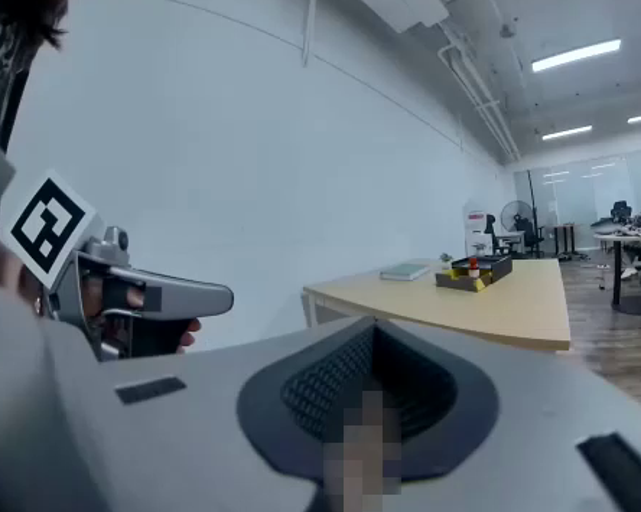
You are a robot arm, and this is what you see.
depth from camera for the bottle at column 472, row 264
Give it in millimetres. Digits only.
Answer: 766
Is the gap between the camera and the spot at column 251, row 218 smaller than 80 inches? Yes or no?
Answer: yes
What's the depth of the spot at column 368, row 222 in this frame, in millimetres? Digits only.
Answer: 1421
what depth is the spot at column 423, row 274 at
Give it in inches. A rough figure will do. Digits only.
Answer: 43
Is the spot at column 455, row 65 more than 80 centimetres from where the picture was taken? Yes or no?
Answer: yes
